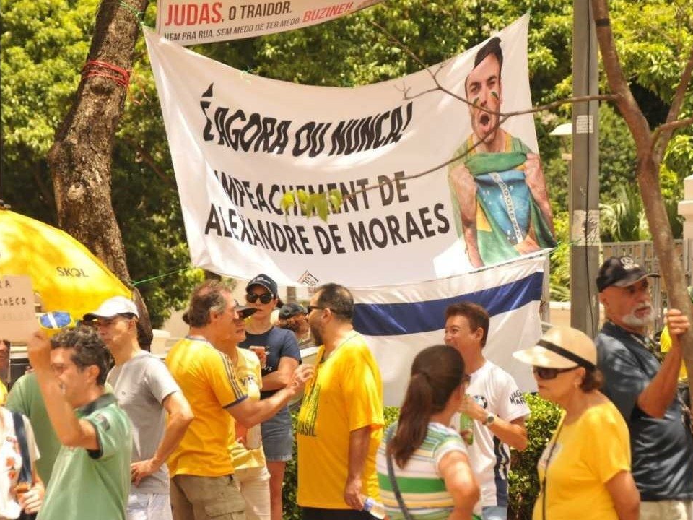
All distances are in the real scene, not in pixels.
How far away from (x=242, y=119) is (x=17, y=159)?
35.3m

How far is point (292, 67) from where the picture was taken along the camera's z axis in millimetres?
47320

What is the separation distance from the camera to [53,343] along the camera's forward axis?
38.2ft

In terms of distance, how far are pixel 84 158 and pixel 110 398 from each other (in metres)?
10.3

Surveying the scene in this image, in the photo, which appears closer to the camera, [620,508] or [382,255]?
[620,508]

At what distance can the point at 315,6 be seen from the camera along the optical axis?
66.8 feet

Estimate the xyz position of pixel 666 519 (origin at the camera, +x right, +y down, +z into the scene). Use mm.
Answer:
(1366, 1108, 12147)

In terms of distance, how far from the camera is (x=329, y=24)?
47.0m

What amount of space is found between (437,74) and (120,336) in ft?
18.8

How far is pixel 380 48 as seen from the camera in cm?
4990

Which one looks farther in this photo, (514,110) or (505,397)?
(514,110)

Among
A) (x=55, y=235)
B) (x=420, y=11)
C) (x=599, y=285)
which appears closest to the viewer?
(x=599, y=285)

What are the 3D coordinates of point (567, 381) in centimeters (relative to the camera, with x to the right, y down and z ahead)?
(86, 47, 1106)

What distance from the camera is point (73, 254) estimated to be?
17.0 meters

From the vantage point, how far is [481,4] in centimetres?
5123

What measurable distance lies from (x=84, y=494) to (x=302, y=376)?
3.58 metres

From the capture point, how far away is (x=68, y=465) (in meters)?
11.3

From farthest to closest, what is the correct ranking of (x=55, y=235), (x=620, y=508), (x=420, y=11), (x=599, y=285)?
(x=420, y=11) > (x=55, y=235) > (x=599, y=285) > (x=620, y=508)

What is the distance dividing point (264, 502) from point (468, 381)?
3962 mm

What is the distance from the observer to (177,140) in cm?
1891

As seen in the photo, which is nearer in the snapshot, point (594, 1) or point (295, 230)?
point (594, 1)

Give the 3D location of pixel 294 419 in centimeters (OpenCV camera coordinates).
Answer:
(-37, 114, 2035)

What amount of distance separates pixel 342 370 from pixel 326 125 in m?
4.61
